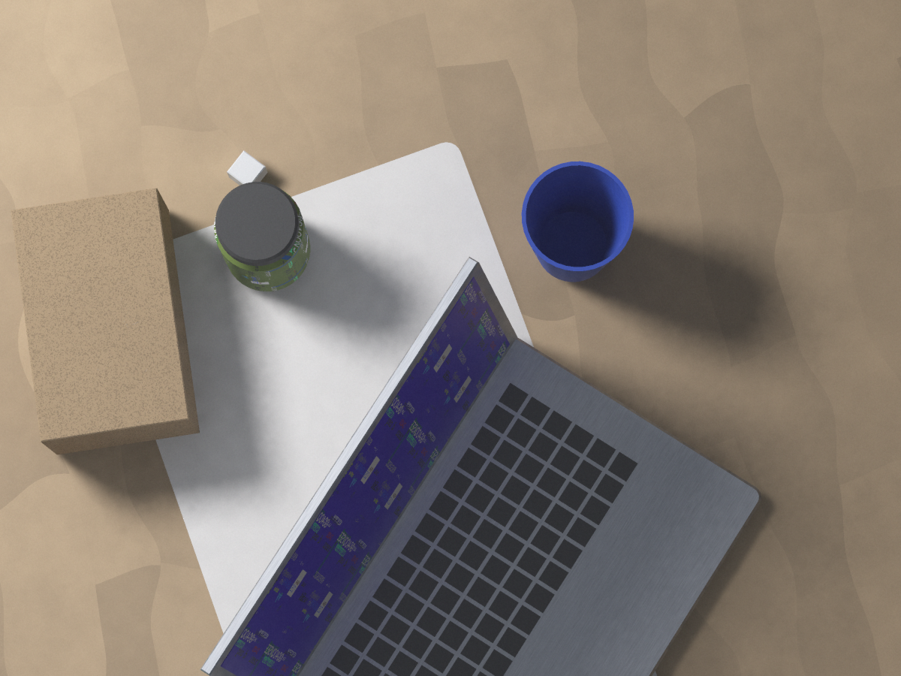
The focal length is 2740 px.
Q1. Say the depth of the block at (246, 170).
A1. 2.0 m

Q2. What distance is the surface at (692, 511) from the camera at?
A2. 2.0 m

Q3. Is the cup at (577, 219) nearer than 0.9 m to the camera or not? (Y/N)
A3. N

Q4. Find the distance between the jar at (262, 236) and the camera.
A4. 1.9 m

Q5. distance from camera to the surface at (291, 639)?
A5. 1.9 m

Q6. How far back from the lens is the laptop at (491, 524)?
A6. 2.0 m

